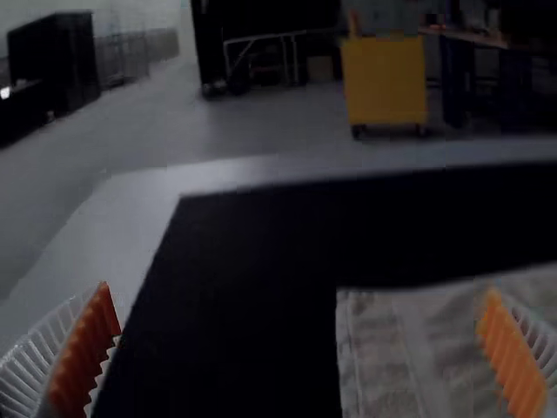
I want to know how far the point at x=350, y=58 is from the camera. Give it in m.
3.666

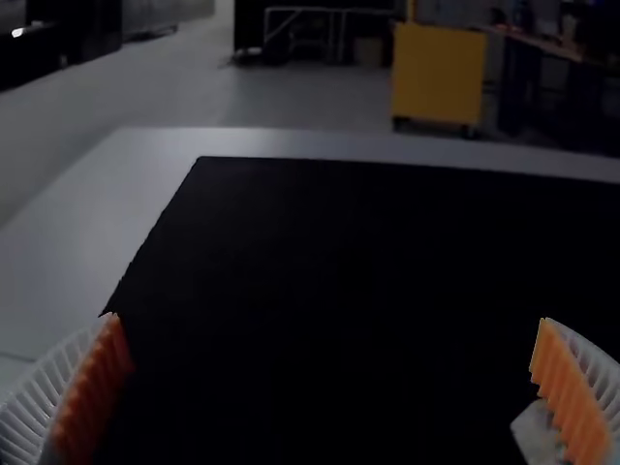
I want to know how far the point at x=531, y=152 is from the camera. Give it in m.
1.043

